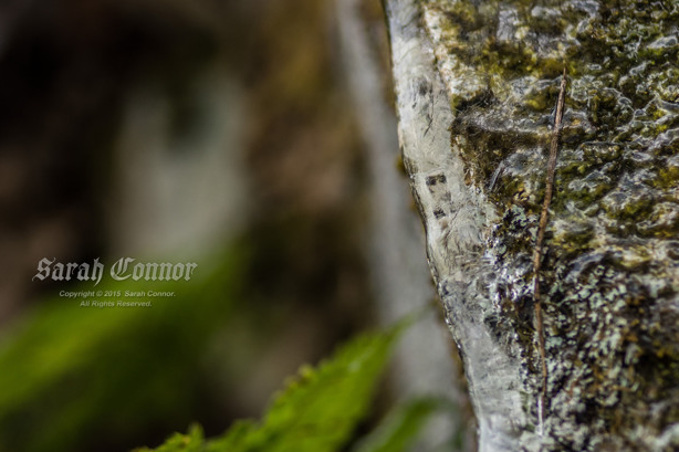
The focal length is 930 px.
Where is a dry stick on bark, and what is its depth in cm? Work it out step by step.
Pixel: (541, 240)
Edges: (541, 427), (564, 66)
Apparent size = sqrt((564 - 541)^2 + (427 - 66)^2) = 362 px
True size ≈ 7.1 cm
Depth = focal length * true size / apparent size = 930 * 7.1 / 362 = 18.2 cm
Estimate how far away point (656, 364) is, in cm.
16.5
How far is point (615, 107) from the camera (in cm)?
18.4
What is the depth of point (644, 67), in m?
0.185
